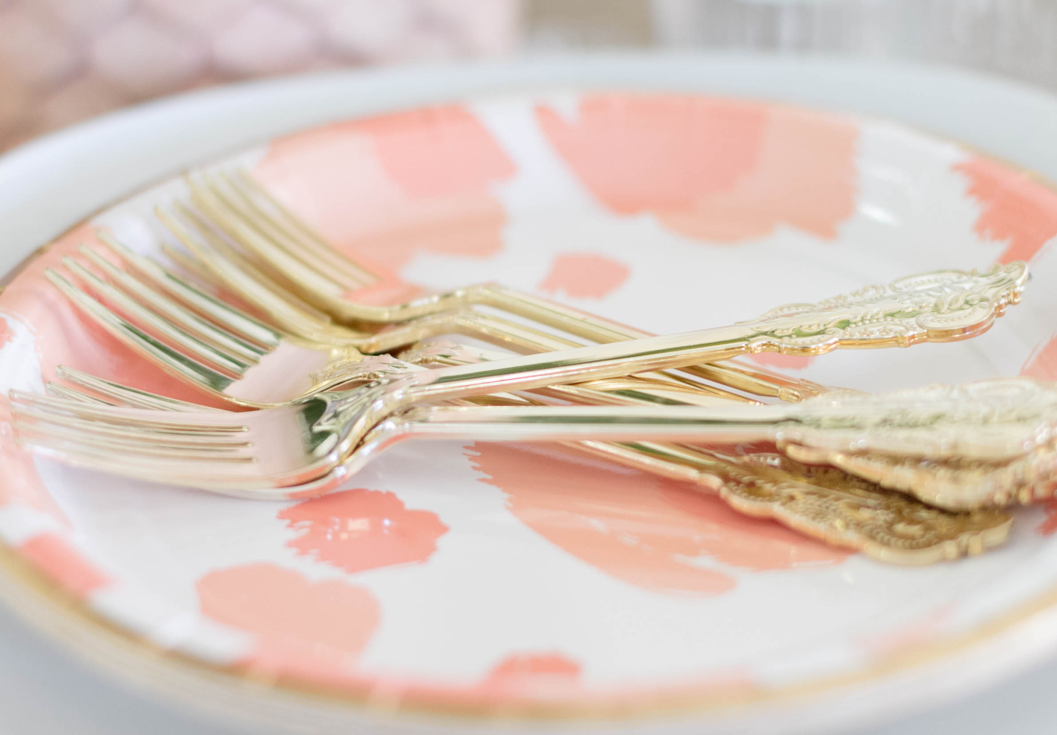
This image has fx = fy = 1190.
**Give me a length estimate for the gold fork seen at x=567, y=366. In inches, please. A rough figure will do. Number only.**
7

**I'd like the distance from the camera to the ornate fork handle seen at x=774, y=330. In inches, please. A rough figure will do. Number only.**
9

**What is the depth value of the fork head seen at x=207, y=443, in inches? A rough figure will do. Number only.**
8

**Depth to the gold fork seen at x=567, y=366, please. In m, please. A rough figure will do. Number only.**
0.21

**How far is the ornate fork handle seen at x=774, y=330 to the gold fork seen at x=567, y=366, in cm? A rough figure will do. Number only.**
4

